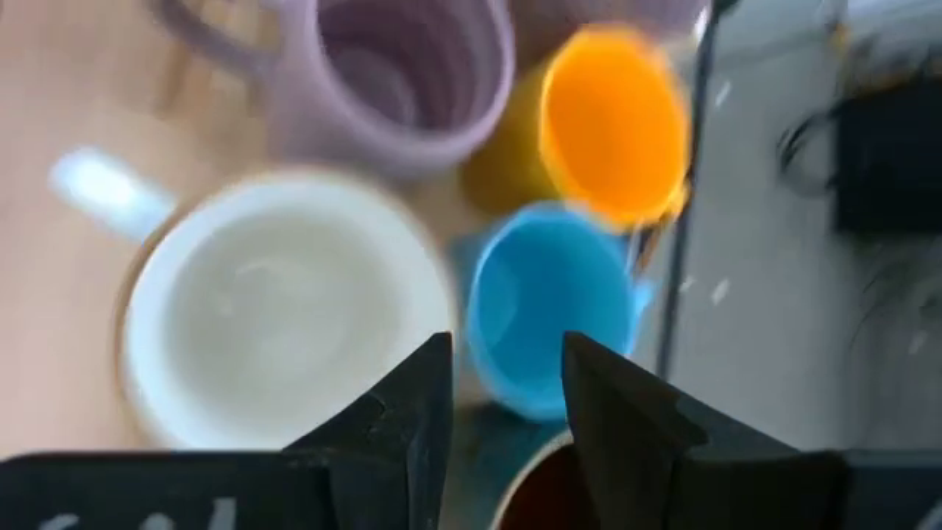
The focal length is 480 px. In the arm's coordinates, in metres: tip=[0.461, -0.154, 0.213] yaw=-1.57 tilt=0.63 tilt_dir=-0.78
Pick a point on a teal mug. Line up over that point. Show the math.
Teal mug: pixel (287, 324)
Spot straight below the gripper: (341, 320)
Gap right in the picture ≈ -0.028 m
Gap up in the picture ≈ -0.001 m
Picture right, in the arm's axes = (cos(yaw), sin(yaw)) = (cos(-1.57), sin(-1.57)) = (0.001, -1.000)
Picture up, in the arm's axes = (-sin(yaw), cos(yaw)) = (1.000, 0.001)
Move = gap right × picture right + gap up × picture up = -0.028 × (0.001, -1.000) + (-0.001) × (1.000, 0.001) = (-0.001, 0.028) m
Goal = tip + move = (0.461, -0.154) + (-0.001, 0.028) = (0.460, -0.126) m
Distance to move = √((-0.001)² + 0.028²) = 0.028 m
Lined up to begin with (within 0.02 m)? 0.028 ≥ 0.02, so no
